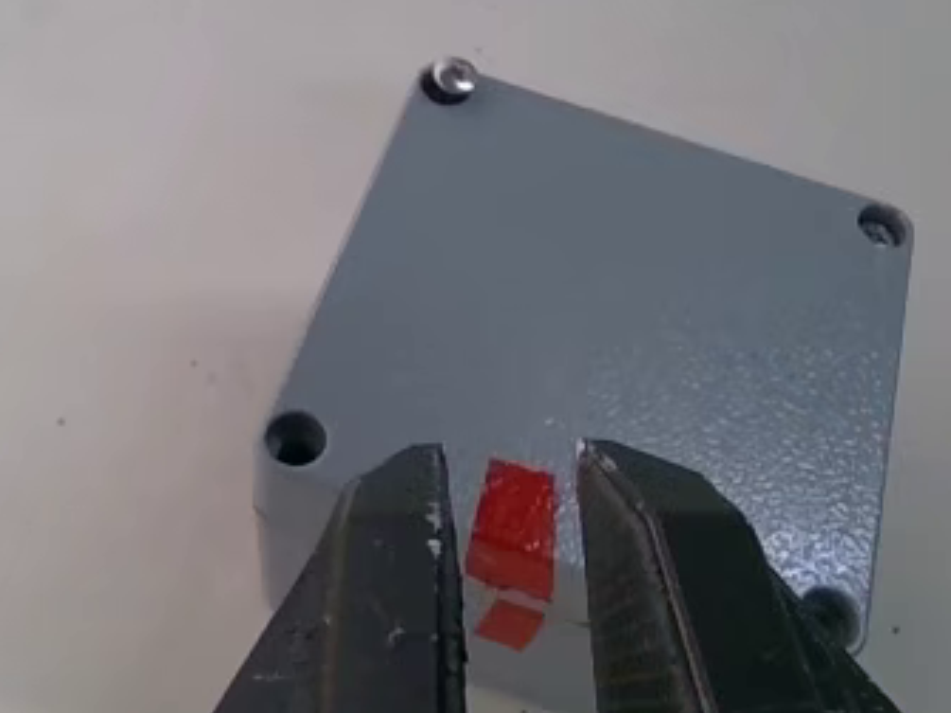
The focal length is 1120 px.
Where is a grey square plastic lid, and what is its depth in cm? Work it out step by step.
Pixel: (560, 276)
Edge pixels: (310, 324), (878, 505)
Size in pixels = √((878 - 310)² + (505 - 324)²) = 596 px
Actual size ≈ 7.6 cm
Distance = focal length × actual size / size in pixels = 1120 × 7.6 / 596 = 14.3 cm
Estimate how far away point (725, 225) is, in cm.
15.9
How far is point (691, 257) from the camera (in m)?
0.156
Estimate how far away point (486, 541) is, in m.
0.130
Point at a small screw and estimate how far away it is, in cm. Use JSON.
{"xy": [447, 80], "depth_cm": 16.4}
